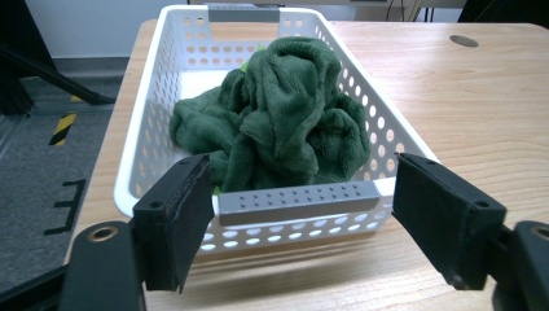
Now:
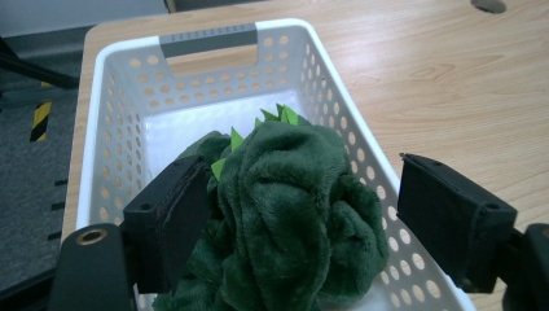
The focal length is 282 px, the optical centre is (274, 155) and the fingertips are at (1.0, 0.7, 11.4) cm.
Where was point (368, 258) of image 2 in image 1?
[352, 144]
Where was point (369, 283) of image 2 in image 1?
[353, 167]
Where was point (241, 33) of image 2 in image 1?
[268, 11]
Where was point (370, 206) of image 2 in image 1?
[357, 110]
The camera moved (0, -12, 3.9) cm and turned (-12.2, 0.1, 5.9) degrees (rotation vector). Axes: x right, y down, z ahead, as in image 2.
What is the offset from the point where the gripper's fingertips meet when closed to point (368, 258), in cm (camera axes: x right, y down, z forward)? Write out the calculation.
Match in image 1: (352, 144)
Lens distortion: small
With the camera's turn undone = (352, 144) rotated by (12.2, -0.1, -5.9) degrees = (349, 74)
Parallax in y = 74 − 258 = -184 px
Pixels from centre = 74 − 155 = -81 px
Depth = (focal length × move down − pixels from centre × move ahead) ÷ parallax = (282 × (-12) − (-81) × 3.9) ÷ (-184) = (-3384 − (-315.9)) ÷ (-184) = -3068.1 ÷ (-184) = 16.7 cm
Right of the camera = (x − centre x) × depth ÷ focal length = (368 − 274) × 16.7 ÷ 282 = 5.6 cm
Down from the camera = (y − centre y) × depth ÷ focal length = (258 − 155) × 16.7 ÷ 282 = 6.1 cm
From the fingertips = (right, down, depth) − fingertips = (5.6, 6.1, 16.7) − (1.0, 0.7, 11.4) = (4.6, 5.4, 5.3) cm
Between the fingers? no
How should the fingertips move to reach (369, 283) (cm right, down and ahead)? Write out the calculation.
Match in image 1: (353, 167)
Lens distortion: small
With the camera's turn undone = (353, 167) rotated by (12.2, -0.1, -5.9) degrees = (351, 98)
Parallax in y = 98 − 283 = -185 px
Pixels from centre = 98 − 155 = -57 px
Depth = (focal length × move down − pixels from centre × move ahead) ÷ parallax = (282 × (-12) − (-57) × 3.9) ÷ (-185) = (-3384 − (-222.3)) ÷ (-185) = -3161.7 ÷ (-185) = 17.1 cm
Right of the camera = (x − centre x) × depth ÷ focal length = (369 − 274) × 17.1 ÷ 282 = 5.8 cm
Down from the camera = (y − centre y) × depth ÷ focal length = (283 − 155) × 17.1 ÷ 282 = 7.8 cm
From the fingertips = (right, down, depth) − fingertips = (5.8, 7.8, 17.1) − (1.0, 0.7, 11.4) = (4.8, 7.1, 5.7) cm
Between the fingers? no
